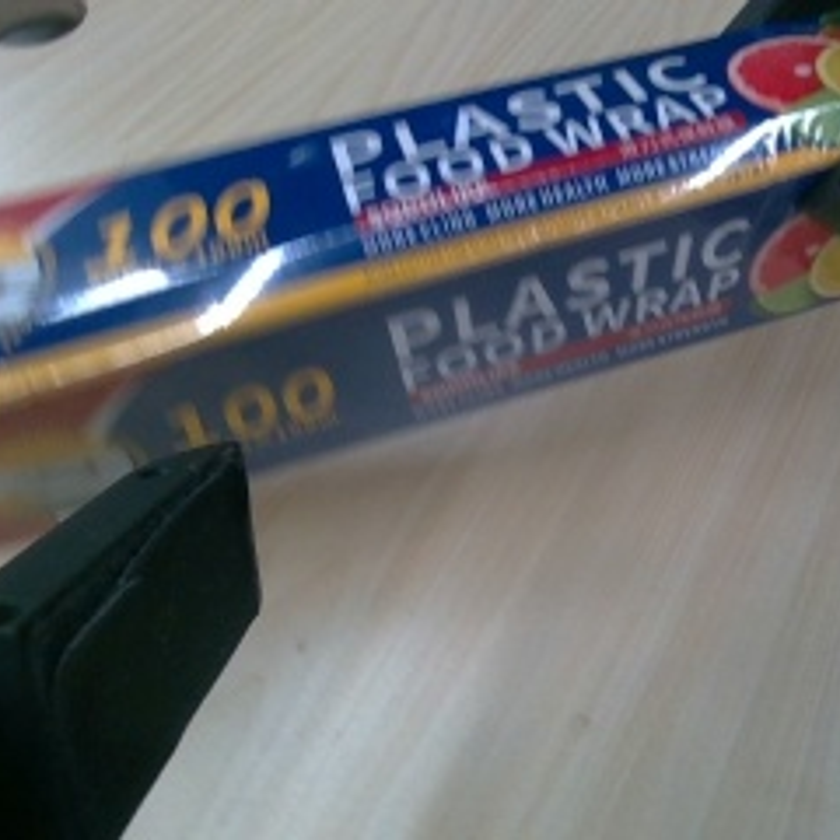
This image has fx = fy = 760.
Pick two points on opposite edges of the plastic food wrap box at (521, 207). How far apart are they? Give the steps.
Real size ≈ 6.9 cm
Opposite edges: (496, 90), (560, 381)
Size in pixels = sqrt((560 - 496)^2 + (381 - 90)^2) = 298 px
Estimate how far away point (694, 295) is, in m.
0.186
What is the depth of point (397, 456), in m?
0.257
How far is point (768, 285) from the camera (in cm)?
19.4
